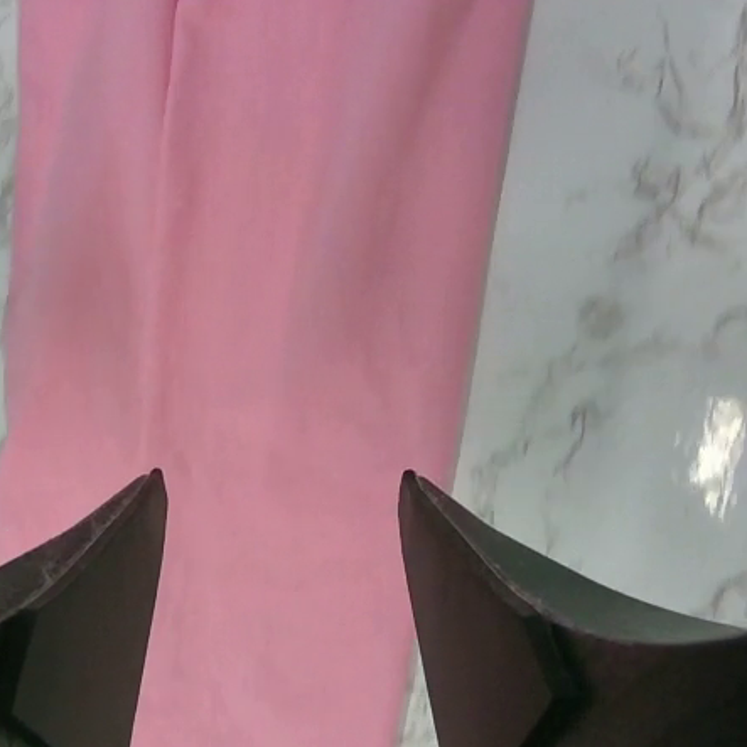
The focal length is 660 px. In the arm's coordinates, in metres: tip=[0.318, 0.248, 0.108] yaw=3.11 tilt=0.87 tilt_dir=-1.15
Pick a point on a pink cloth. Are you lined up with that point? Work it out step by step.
Pink cloth: pixel (260, 172)
Going straight down, the gripper lands at: (408, 428)
Error right in the image ~ -0.057 m
Error up in the image ~ 0.094 m
Image right, in the arm's axes = (cos(yaw), sin(yaw)) = (cos(3.11), sin(3.11)) = (-1.000, 0.032)
Image up, in the arm's axes = (-sin(yaw), cos(yaw)) = (-0.032, -1.000)
Move = error right * image right + error up * image up = -0.057 * (-1.000, 0.032) + 0.094 * (-0.032, -1.000) = (0.054, -0.096) m
New position = tip + move = (0.318, 0.248) + (0.054, -0.096) = (0.372, 0.152) m
Length of the move = sqrt(0.054**2 + (-0.096)**2) = 0.110 m
Lined up (within 0.02 m)? 0.110 >= 0.02, so no
